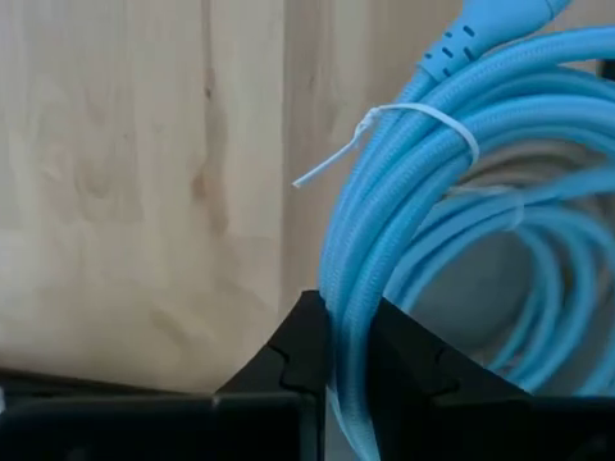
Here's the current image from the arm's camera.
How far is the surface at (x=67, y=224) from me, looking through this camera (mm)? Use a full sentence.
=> Measured from the camera, the surface at (x=67, y=224) is 282 mm away.
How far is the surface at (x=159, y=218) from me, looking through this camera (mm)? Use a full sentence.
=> Measured from the camera, the surface at (x=159, y=218) is 270 mm away.
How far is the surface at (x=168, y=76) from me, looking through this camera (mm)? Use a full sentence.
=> Measured from the camera, the surface at (x=168, y=76) is 243 mm away.
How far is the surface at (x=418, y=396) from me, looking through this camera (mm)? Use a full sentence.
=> Measured from the camera, the surface at (x=418, y=396) is 61 mm away.
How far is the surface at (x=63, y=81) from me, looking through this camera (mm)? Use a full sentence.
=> Measured from the camera, the surface at (x=63, y=81) is 254 mm away.
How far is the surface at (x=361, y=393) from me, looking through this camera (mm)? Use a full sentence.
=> Measured from the camera, the surface at (x=361, y=393) is 88 mm away.
